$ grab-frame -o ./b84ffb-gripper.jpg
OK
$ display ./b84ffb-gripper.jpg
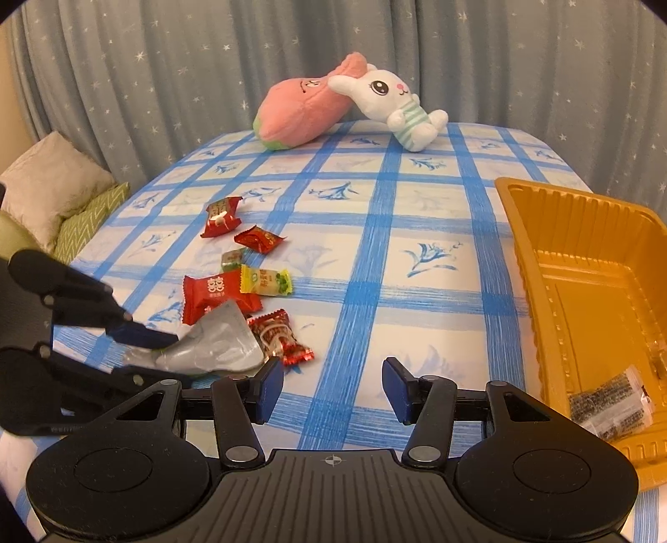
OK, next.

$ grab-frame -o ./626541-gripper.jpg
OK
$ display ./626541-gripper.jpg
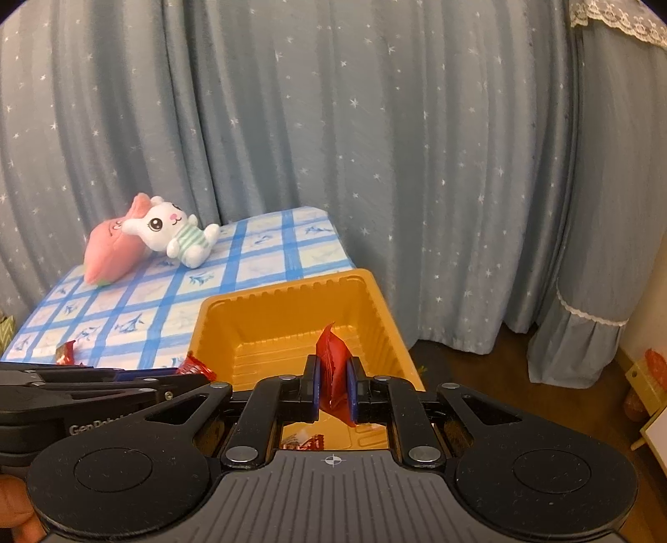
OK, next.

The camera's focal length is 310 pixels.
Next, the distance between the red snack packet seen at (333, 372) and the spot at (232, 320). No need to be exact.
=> Around 28 cm.
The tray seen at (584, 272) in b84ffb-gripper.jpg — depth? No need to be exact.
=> Around 24 cm.
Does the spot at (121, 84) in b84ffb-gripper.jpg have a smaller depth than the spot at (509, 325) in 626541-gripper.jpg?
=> Yes.
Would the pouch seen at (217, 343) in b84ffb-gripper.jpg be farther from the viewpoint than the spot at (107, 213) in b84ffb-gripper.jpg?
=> No.
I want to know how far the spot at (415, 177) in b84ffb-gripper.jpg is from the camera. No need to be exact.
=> Around 39 cm.
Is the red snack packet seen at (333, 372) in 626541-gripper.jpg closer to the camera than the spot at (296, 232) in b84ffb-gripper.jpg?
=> Yes.
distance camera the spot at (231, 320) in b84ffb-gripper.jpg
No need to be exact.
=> Around 21 cm.
